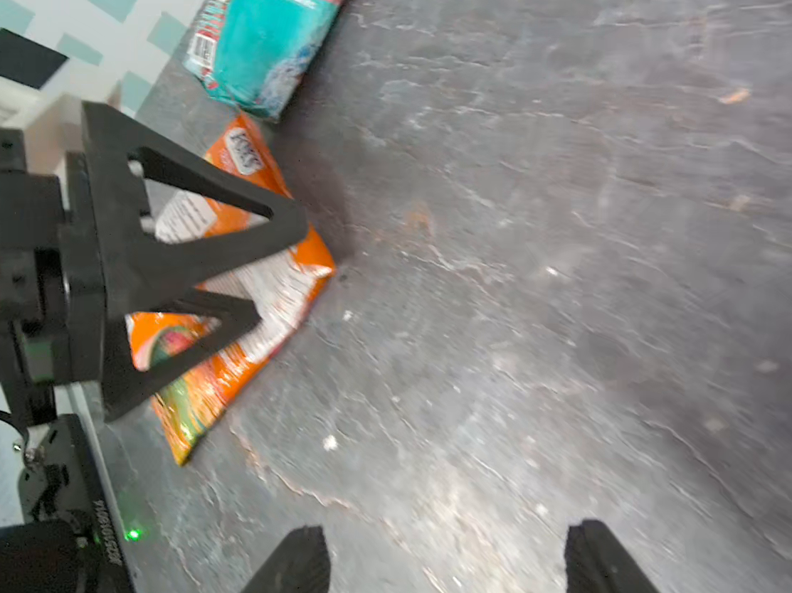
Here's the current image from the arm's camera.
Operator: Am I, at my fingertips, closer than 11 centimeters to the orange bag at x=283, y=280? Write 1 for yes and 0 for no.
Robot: 0
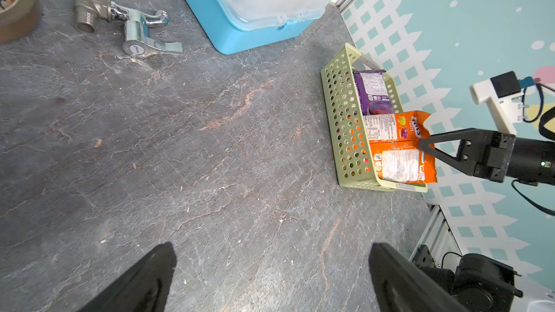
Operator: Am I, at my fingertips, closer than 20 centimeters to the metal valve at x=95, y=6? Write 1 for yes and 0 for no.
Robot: 0
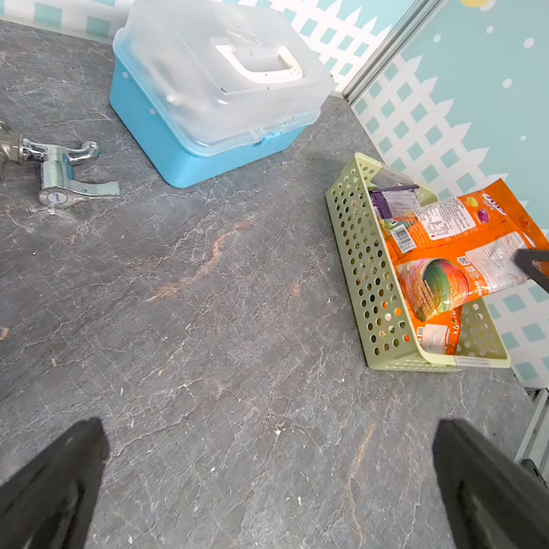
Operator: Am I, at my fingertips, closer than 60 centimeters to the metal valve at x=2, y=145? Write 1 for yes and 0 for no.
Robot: 1
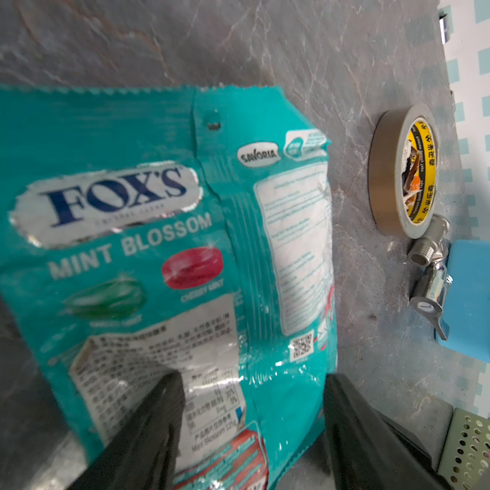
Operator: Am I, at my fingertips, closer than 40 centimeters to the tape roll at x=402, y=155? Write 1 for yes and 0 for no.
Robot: 1
